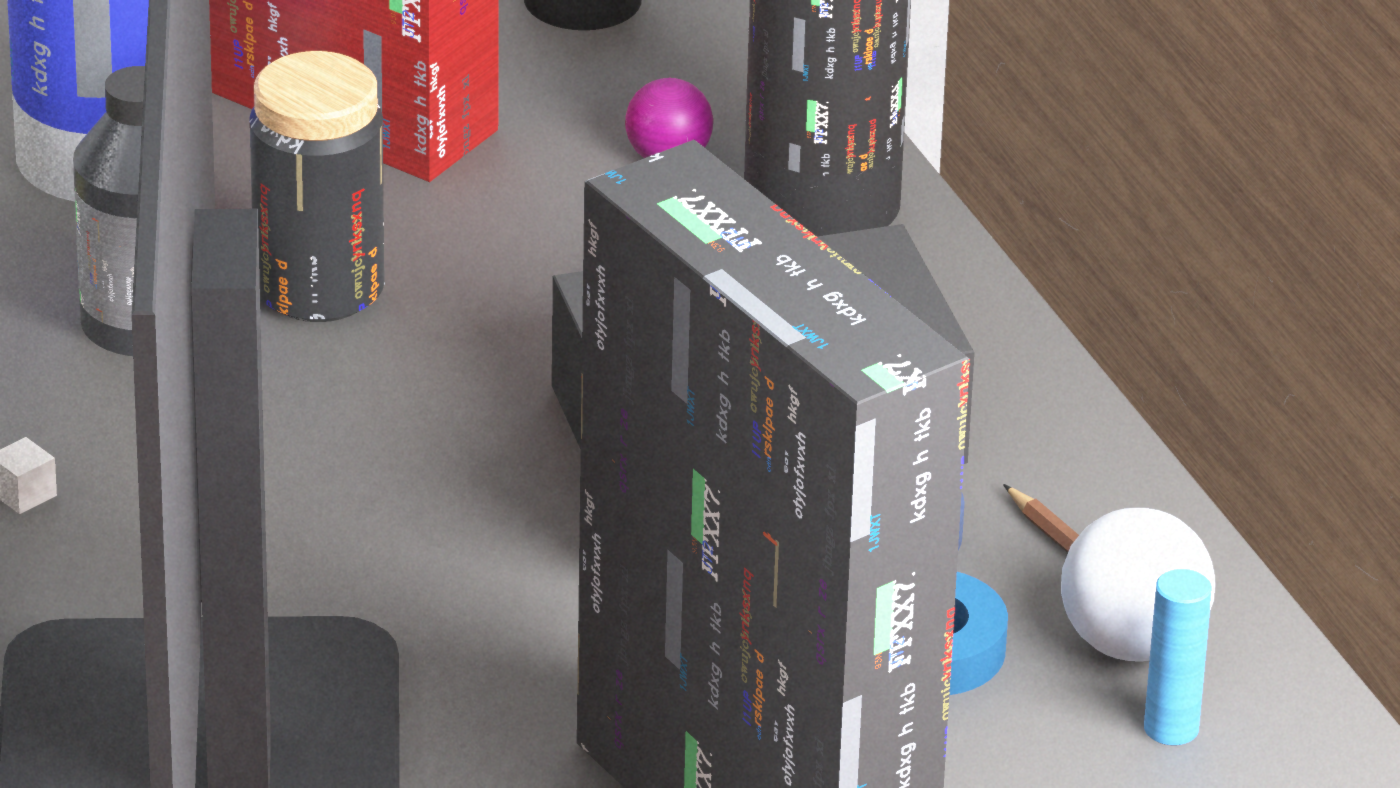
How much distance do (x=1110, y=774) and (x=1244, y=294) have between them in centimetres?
63.1

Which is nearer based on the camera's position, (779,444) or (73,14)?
(779,444)

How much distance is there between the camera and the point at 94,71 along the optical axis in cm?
285.1

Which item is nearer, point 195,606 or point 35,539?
point 195,606

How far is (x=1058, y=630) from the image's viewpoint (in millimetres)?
2646

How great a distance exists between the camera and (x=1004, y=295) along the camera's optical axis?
2.851 m

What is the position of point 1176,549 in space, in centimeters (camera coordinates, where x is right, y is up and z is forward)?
(20.5, -6.7, 259.4)

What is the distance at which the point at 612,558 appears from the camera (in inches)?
98.06

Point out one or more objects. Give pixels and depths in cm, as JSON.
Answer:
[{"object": "box", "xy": [758, 497], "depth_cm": 237.2}, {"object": "cylinder", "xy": [1177, 656], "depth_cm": 255.4}]

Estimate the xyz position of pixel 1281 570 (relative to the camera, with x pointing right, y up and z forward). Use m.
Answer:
(0.307, -0.093, 3.184)

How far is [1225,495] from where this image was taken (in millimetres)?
3228

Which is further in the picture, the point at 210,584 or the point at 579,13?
the point at 579,13

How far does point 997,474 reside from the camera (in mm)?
2737

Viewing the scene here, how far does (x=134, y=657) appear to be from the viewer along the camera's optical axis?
2.600m

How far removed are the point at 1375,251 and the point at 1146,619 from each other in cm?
46.6

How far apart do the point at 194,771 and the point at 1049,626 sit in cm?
44.1

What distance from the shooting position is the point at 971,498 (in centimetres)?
272.2

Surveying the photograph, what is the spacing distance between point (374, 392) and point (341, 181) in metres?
0.098
